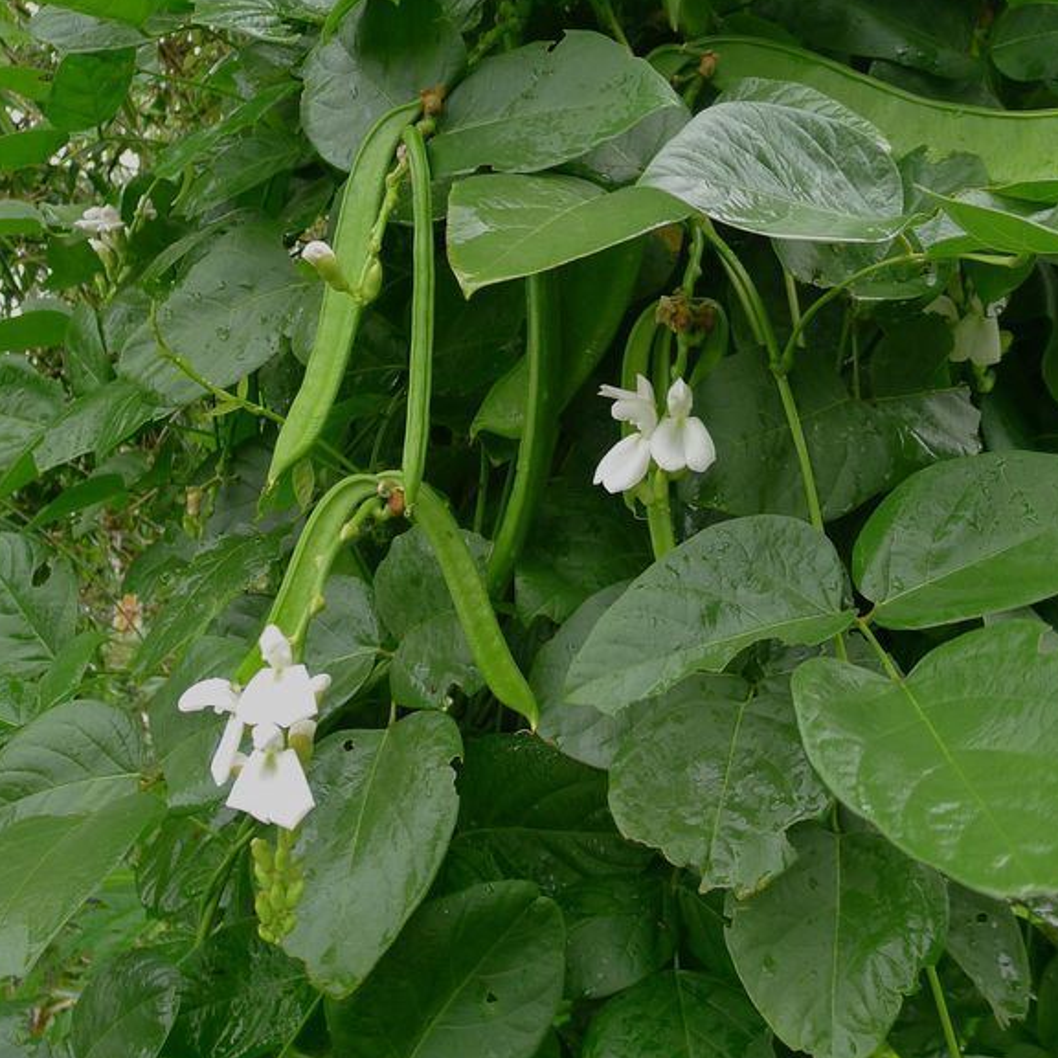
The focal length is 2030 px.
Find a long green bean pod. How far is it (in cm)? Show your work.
Location: (417, 316)
Endpoints: (410, 507), (421, 133)
Size in the image = sqrt((421 - 410)^2 + (507 - 133)^2) = 374 px
True size: about 15.6 cm
Depth = focal length * true size / size in the image = 2030 * 15.6 / 374 = 84.7 cm
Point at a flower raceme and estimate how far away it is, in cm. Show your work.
Location: (269, 731)
Endpoints: (265, 630), (267, 823)
Size in the image = sqrt((267 - 265)^2 + (823 - 630)^2) = 193 px
True size: about 7.2 cm
Depth = focal length * true size / size in the image = 2030 * 7.2 / 193 = 75.7 cm
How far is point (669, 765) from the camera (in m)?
0.800
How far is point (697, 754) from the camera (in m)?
0.802
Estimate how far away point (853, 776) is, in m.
0.704
